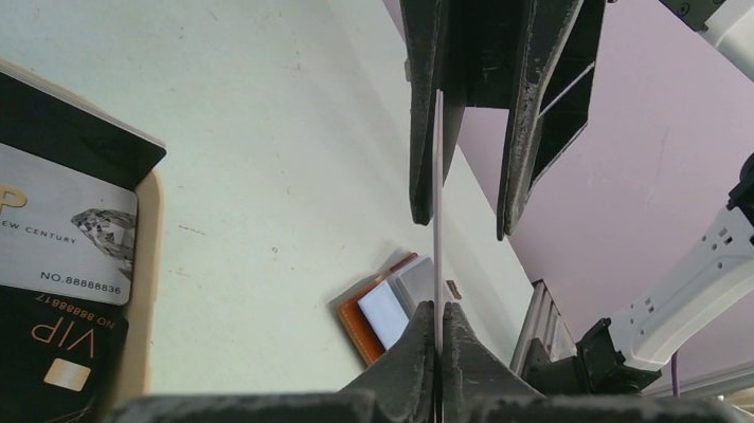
Prompt: Quick one: lateral offset from the jaws to the whitish VIP card, in centimeters? Leave out the unit. Positive means right.
Response: -14.1

Prompt: From the fingertips, how far forward (along the gripper axis) is the whitish VIP card, in centimeters? Leave out the unit.
Response: 3.9

